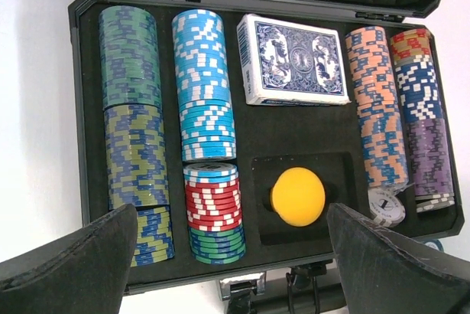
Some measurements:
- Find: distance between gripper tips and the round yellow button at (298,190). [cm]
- That's about 13.7 cm.
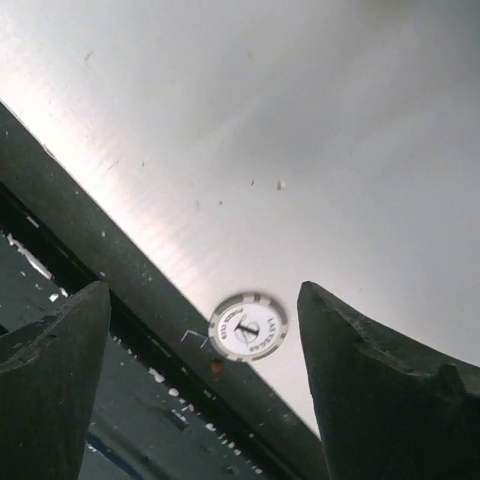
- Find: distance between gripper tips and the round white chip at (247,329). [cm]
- That's about 8.2 cm.
